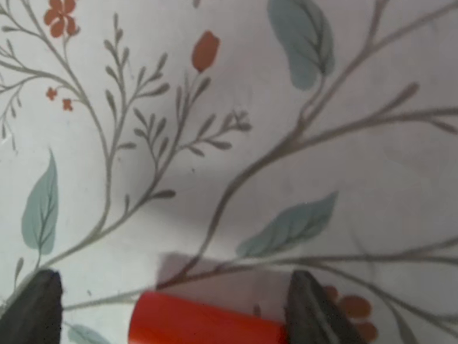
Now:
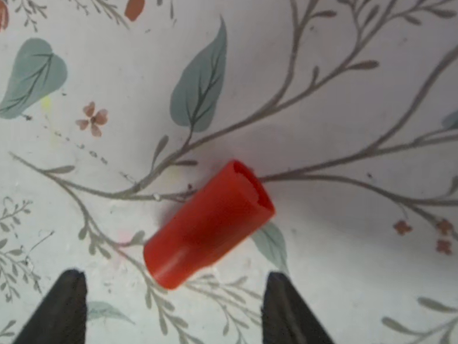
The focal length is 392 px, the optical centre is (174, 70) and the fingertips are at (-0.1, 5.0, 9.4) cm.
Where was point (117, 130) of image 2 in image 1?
out of view
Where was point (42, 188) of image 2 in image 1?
out of view
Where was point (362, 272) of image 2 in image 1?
out of view
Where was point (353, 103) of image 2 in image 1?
[160, 230]
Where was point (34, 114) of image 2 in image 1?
out of view
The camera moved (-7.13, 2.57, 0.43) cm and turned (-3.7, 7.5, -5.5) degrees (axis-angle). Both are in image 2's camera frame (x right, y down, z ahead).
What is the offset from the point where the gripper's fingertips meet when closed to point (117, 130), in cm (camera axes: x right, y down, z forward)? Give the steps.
Match in image 1: out of view, so can't triangulate
Estimated depth ≈ 12.8 cm
Right of the camera ≈ -1.8 cm
Down from the camera ≈ 1.8 cm
From the fingertips = (right, down, depth) - fingertips = (-1.8, 1.8, 12.8) - (-0.1, 5.0, 9.4) = (-1.7, -3.2, 3.4) cm
Between the fingers? no
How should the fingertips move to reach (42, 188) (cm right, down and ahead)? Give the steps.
Match in image 1: out of view, so can't triangulate
Estimated depth ≈ 13.9 cm
Right of the camera ≈ -4.7 cm
Down from the camera ≈ 3.9 cm
From the fingertips = (right, down, depth) - fingertips = (-4.7, 3.9, 13.9) - (-0.1, 5.0, 9.4) = (-4.6, -1.1, 4.5) cm
Between the fingers? no
